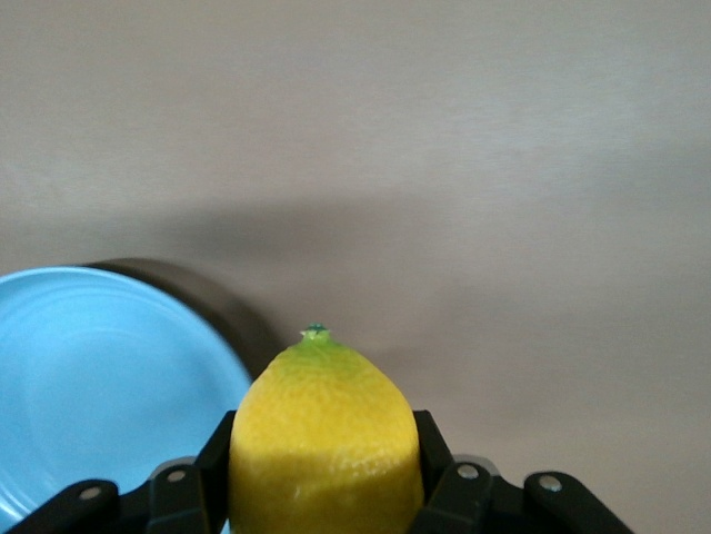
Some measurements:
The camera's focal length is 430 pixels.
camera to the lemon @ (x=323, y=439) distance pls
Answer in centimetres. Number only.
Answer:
11.1
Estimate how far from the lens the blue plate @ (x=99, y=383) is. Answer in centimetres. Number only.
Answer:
24.5
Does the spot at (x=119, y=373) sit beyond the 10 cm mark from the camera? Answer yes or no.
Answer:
Yes.
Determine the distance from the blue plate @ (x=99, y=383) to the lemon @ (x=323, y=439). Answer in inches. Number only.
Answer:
7.7
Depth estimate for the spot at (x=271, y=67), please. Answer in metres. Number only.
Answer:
0.216
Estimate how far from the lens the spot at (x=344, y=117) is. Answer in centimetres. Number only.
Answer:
21.8
